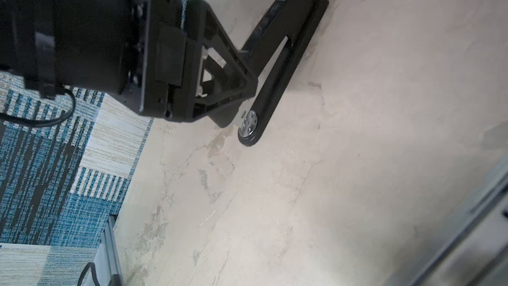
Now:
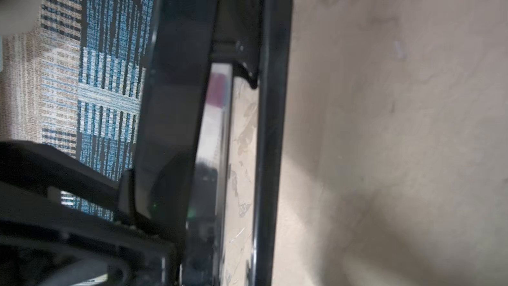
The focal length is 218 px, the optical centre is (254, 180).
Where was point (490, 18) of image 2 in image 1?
[355, 92]
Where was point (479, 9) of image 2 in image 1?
[351, 88]
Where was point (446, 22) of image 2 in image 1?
[340, 90]
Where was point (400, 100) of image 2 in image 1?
[323, 121]
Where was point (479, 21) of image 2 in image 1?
[351, 93]
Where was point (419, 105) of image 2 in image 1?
[331, 124]
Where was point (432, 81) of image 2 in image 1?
[336, 114]
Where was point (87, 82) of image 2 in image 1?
hidden
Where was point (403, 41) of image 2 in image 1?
[324, 95]
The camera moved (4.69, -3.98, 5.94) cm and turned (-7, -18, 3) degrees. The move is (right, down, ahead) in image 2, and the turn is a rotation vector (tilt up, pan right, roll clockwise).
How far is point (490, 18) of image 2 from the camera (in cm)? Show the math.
Match in image 1: (355, 92)
Lens distortion: small, but non-square pixels can throw off triangulation
Depth by eye ~ 6.8 cm
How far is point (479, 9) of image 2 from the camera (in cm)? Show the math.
Match in image 1: (351, 88)
Lens distortion: small, but non-square pixels can throw off triangulation
Depth by eye ~ 7.0 cm
